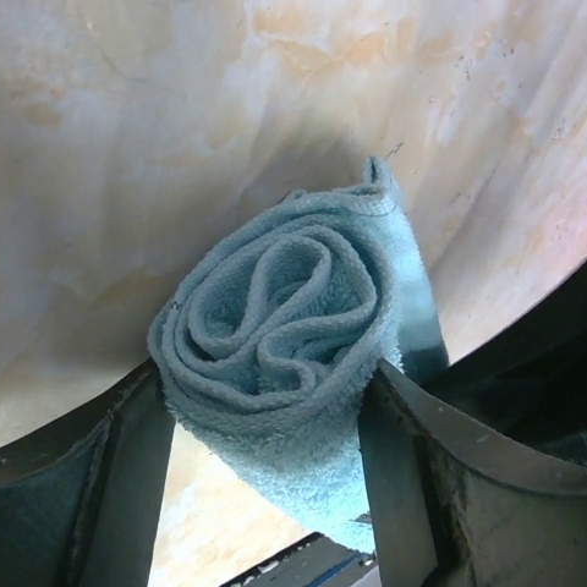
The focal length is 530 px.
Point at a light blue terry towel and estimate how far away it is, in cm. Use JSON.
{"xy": [301, 302], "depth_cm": 12.9}
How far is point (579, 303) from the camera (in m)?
0.177
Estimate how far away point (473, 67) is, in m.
0.180
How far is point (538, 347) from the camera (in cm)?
18.1
